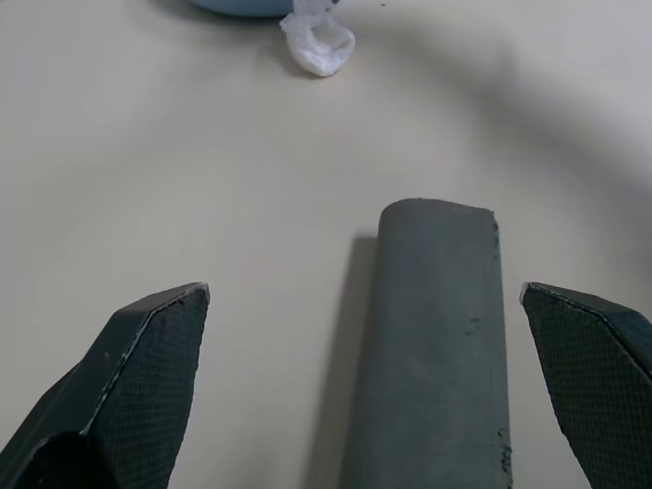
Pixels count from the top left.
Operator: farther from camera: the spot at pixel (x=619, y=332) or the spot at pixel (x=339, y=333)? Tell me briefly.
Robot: The spot at pixel (x=339, y=333) is further away.
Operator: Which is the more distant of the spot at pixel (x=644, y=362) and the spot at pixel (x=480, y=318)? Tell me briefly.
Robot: The spot at pixel (x=480, y=318), by depth.
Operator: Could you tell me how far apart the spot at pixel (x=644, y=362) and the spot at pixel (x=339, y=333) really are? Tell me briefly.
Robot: About 15.2 cm, straight-line.
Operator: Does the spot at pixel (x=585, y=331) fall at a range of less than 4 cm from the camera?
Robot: no
